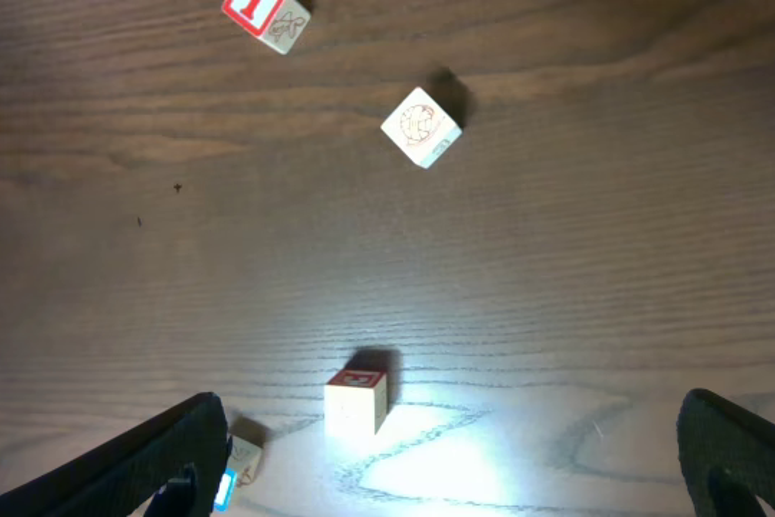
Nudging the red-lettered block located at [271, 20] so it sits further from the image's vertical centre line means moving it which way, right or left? Left.
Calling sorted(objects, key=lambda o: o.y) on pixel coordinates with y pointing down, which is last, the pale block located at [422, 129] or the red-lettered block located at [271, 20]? The pale block.
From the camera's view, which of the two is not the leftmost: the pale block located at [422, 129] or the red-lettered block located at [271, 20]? The pale block.
